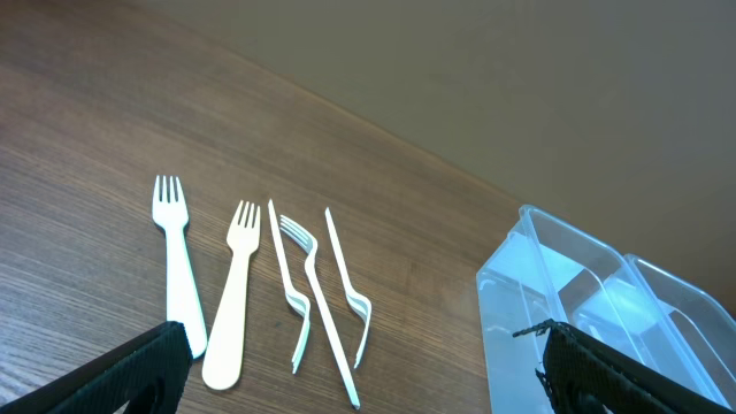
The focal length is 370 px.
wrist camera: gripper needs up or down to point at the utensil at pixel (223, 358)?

Camera frame says down.

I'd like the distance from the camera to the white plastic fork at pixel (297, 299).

The white plastic fork at pixel (297, 299) sits about 288mm away.

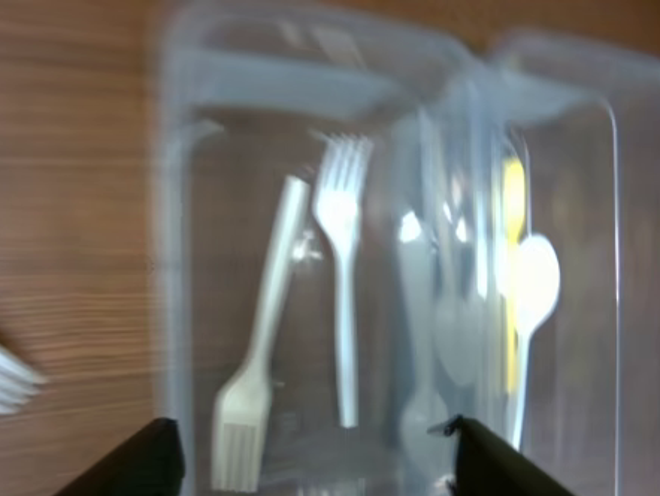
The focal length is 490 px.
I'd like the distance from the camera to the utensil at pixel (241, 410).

The utensil at pixel (241, 410) sits about 269mm away.

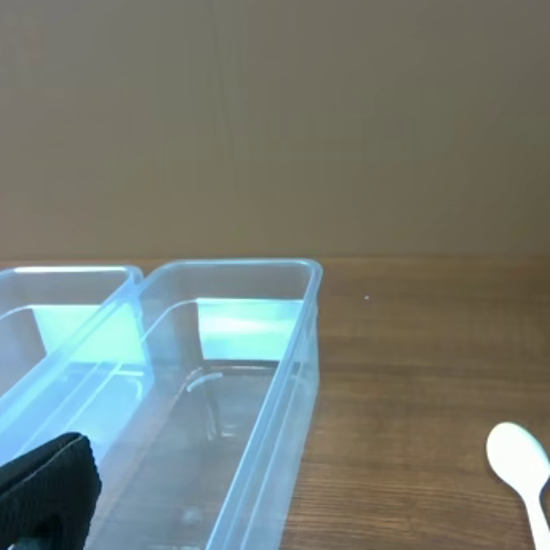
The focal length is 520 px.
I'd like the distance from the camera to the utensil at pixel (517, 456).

The utensil at pixel (517, 456) sits about 329mm away.

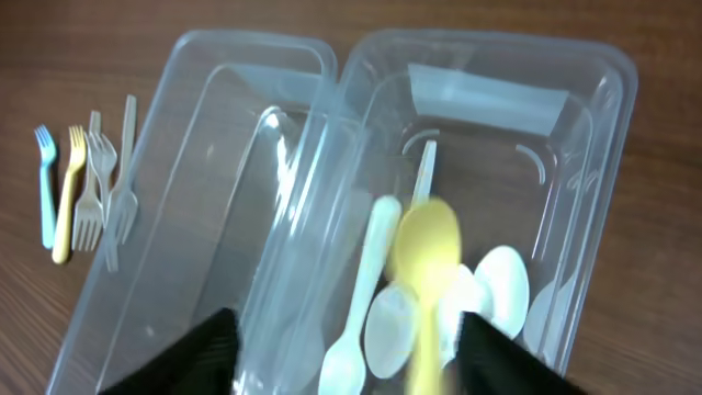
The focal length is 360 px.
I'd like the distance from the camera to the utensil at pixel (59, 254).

The utensil at pixel (59, 254) sits about 392mm away.

